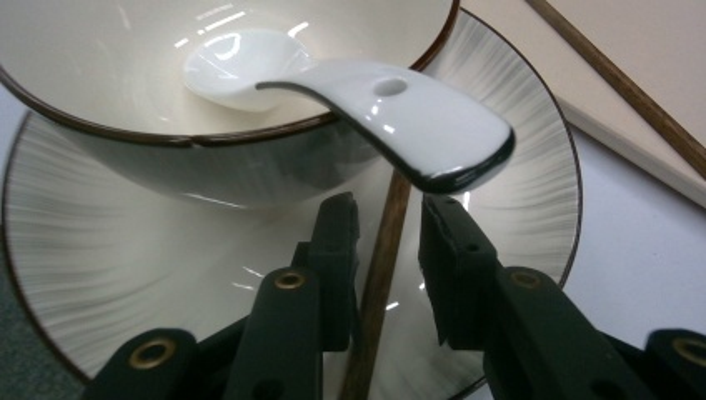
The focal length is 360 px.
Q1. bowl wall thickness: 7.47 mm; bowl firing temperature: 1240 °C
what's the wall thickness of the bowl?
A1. 7.47 mm

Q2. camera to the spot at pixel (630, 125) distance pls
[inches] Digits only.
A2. 6.8

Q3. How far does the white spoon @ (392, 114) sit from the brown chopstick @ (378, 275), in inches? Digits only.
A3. 3.1

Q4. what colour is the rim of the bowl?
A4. the bowl's rim is dark brown.

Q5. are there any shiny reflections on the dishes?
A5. yes, there are bright glints of light on the glossy dishes.

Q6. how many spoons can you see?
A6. just one

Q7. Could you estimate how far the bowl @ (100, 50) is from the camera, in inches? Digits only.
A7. 4.2

